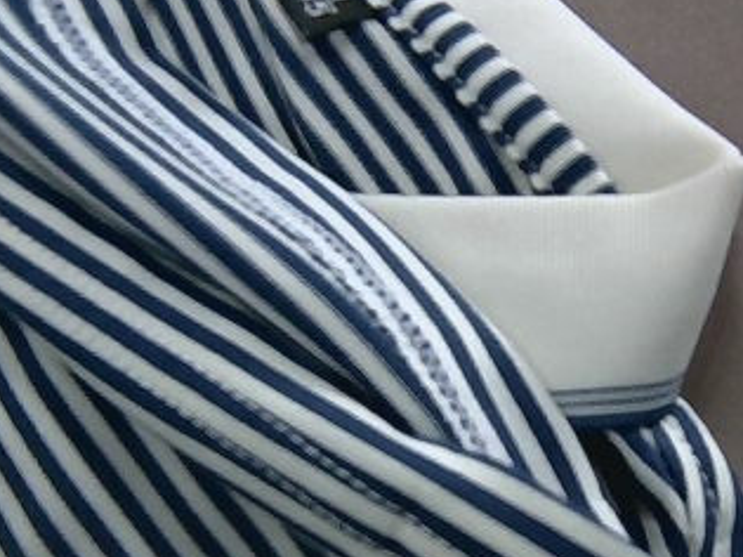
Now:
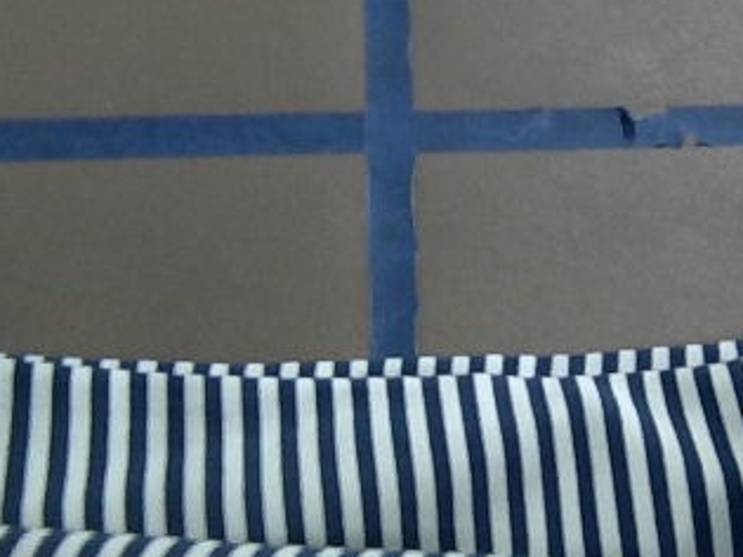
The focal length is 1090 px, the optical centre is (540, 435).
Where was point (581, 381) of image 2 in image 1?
moved
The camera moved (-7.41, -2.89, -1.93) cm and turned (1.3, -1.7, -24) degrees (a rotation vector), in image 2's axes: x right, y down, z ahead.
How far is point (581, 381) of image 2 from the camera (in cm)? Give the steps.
Match in image 1: it moved, so can't triangulate
Depth by eye ≈ 19.9 cm
